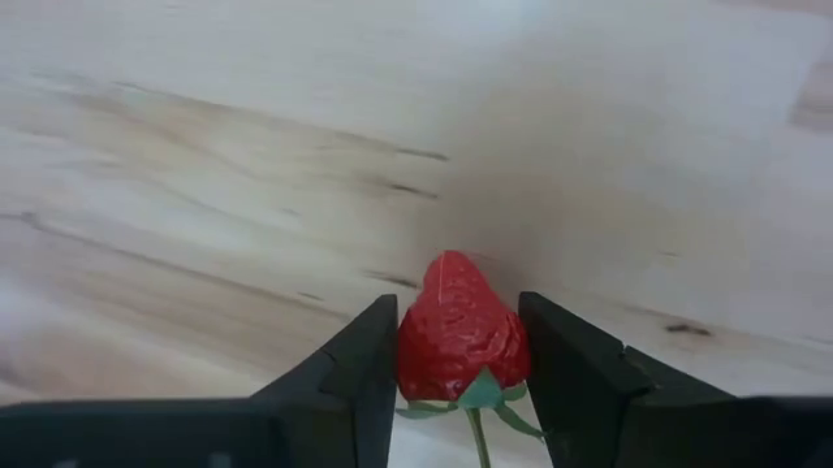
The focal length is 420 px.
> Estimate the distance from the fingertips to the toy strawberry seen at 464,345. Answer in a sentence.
The Euclidean distance from the gripper fingertips to the toy strawberry seen at 464,345 is 2.3 cm.
